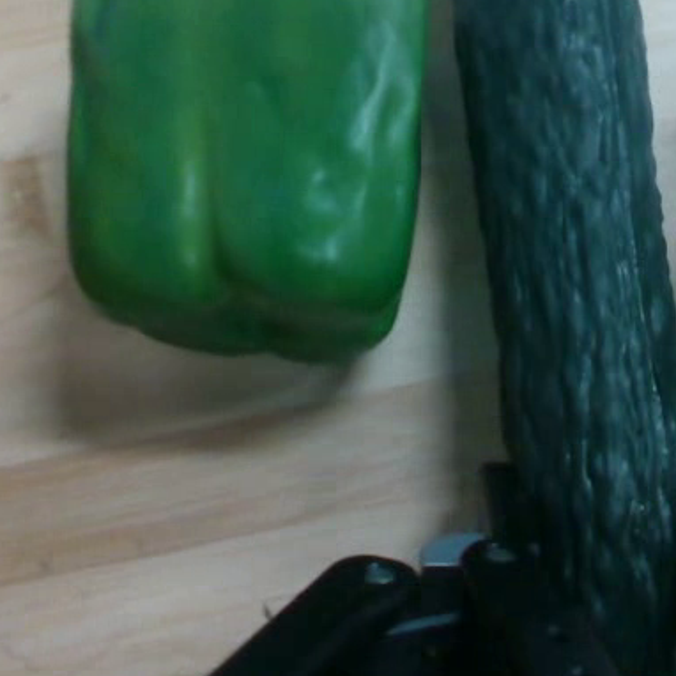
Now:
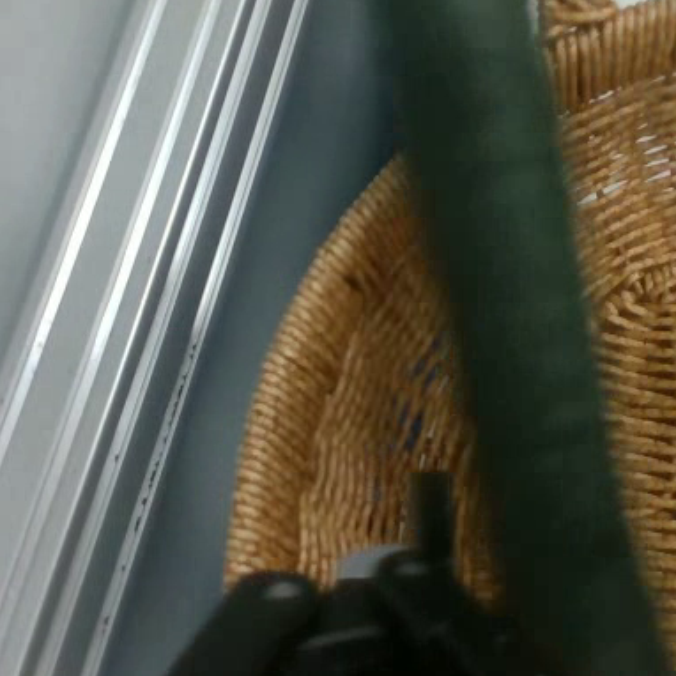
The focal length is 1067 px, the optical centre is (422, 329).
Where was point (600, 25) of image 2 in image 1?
out of view
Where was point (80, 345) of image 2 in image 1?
out of view
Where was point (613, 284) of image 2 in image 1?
out of view
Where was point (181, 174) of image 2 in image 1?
out of view
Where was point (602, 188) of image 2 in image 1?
out of view
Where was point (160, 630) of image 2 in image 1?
out of view
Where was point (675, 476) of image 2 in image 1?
out of view
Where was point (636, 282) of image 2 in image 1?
out of view
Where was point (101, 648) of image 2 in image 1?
out of view
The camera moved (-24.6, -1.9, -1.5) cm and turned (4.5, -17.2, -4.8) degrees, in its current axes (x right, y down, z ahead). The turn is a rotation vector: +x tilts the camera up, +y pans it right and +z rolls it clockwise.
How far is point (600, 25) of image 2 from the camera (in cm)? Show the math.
In image 1: out of view, so can't triangulate
Depth ≈ 27.3 cm
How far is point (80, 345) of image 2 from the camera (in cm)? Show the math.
In image 1: out of view, so can't triangulate
Depth ≈ 36.9 cm
